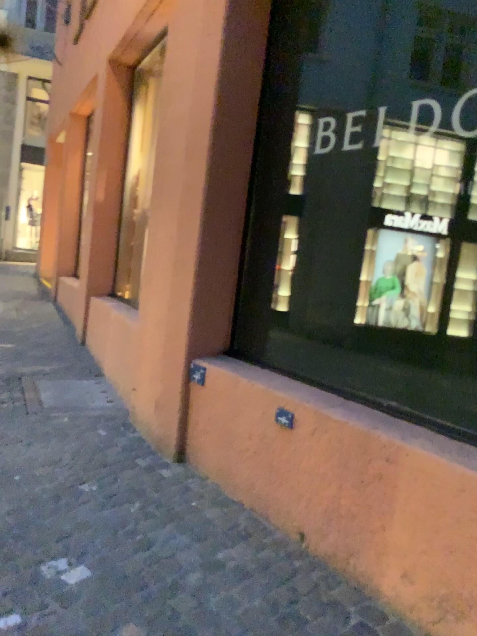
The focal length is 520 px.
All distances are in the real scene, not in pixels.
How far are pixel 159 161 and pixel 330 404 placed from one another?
6.83 feet

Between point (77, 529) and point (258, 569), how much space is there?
0.84 metres

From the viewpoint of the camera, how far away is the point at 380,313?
2.41m

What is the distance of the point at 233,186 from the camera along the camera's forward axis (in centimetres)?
310

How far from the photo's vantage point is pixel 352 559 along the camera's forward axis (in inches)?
83.3

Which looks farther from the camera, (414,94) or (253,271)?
(253,271)

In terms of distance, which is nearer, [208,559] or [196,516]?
[208,559]

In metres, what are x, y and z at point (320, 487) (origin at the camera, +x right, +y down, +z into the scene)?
(0.36, 0.77, 2.28)

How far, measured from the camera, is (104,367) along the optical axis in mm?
4922

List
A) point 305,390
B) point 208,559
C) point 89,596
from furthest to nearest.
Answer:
point 305,390
point 208,559
point 89,596

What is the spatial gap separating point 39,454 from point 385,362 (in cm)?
207

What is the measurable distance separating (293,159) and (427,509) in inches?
75.2

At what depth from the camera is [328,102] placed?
2711mm

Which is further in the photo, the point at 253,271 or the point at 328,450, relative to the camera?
the point at 253,271

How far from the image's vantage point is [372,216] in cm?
246

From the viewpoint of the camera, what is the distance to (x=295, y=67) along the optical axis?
291 centimetres

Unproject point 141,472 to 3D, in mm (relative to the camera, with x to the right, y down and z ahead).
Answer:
(-550, 922, 2975)

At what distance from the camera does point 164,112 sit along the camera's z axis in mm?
3572

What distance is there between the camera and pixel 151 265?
3414 mm

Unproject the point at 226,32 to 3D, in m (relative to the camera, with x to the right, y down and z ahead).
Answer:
(-0.07, -1.58, 2.94)

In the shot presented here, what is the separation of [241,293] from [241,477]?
3.61ft

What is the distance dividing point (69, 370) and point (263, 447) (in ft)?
9.56

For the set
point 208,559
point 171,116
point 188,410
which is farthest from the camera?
point 171,116
